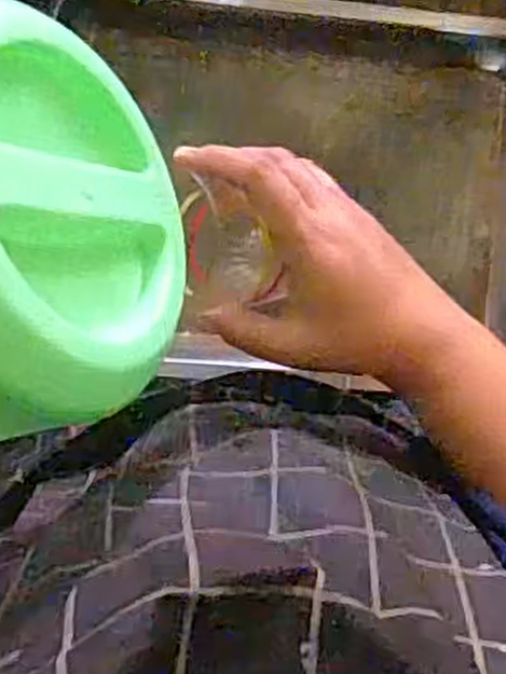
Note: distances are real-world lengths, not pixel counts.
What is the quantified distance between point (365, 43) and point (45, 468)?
1.448 ft

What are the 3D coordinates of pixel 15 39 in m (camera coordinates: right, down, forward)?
(-0.081, -0.102, 0.292)

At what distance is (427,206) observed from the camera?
0.667m

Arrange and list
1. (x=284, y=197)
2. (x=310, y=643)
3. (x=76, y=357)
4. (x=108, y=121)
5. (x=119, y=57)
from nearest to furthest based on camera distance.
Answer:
(x=310, y=643) → (x=76, y=357) → (x=108, y=121) → (x=284, y=197) → (x=119, y=57)

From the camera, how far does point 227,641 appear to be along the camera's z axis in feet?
0.801

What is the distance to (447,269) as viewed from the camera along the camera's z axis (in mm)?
663

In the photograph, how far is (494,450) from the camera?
1.243ft

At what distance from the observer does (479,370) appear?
38.9 centimetres

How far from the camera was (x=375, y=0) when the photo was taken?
63.9 centimetres

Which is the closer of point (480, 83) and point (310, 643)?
point (310, 643)

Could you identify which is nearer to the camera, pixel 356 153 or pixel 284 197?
pixel 284 197

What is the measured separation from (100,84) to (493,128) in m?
0.399

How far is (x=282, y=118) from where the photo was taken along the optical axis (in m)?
0.675

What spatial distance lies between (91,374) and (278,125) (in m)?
0.429

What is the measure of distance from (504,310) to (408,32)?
0.234 metres

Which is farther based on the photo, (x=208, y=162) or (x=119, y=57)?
(x=119, y=57)

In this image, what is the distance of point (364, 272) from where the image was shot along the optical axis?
1.226ft

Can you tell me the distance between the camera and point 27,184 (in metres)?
0.281

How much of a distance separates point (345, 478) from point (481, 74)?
40.9 cm

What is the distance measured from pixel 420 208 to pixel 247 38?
0.194 meters

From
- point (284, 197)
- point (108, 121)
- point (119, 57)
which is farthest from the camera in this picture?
point (119, 57)

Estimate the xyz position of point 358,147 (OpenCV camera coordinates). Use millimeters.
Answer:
(85, -155, 674)

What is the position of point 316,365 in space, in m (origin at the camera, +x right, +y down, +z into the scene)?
(0.030, 0.012, 0.392)
